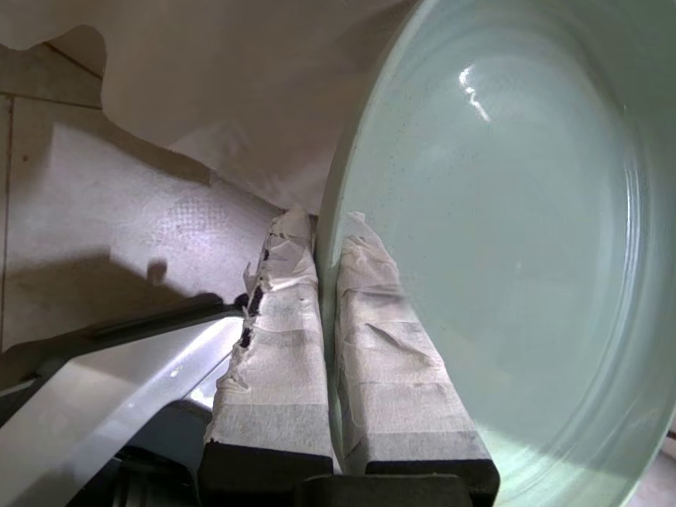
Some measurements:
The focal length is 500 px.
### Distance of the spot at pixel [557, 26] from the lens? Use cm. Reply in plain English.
Maybe 17.9 centimetres.

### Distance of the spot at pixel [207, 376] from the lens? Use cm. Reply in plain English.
Maybe 43.8 centimetres.

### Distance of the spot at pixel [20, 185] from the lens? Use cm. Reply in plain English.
Maybe 53.8 centimetres.

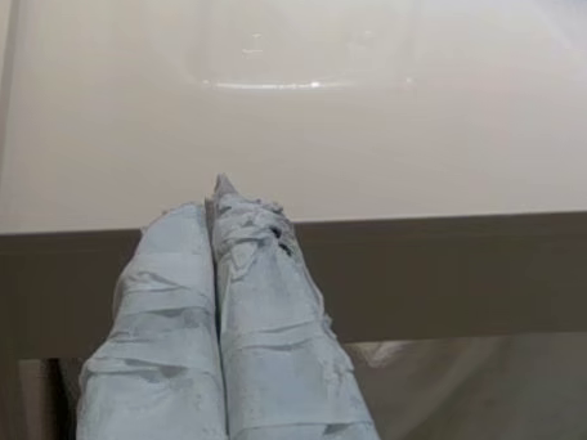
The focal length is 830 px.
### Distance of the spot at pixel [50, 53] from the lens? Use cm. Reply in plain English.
Maybe 54.4 centimetres.

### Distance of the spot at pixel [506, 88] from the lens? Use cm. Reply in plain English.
Maybe 55.8 centimetres.

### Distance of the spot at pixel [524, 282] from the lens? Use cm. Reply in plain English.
Maybe 48.6 centimetres.

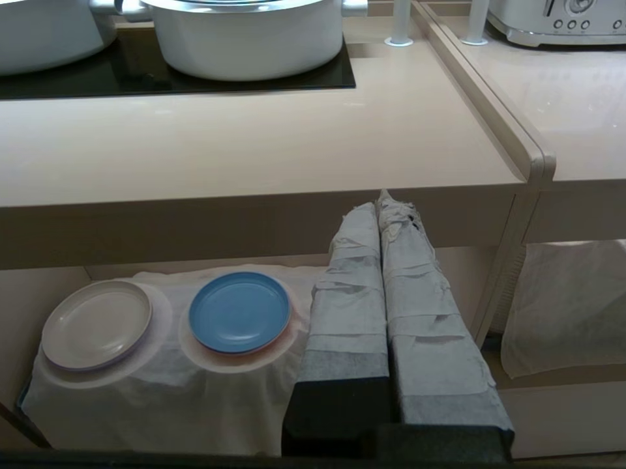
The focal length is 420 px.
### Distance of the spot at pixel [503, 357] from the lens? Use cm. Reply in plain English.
Maybe 80.8 centimetres.

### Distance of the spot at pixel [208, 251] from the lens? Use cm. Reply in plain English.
Maybe 50.5 centimetres.

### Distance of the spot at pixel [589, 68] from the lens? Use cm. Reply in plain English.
Maybe 69.2 centimetres.

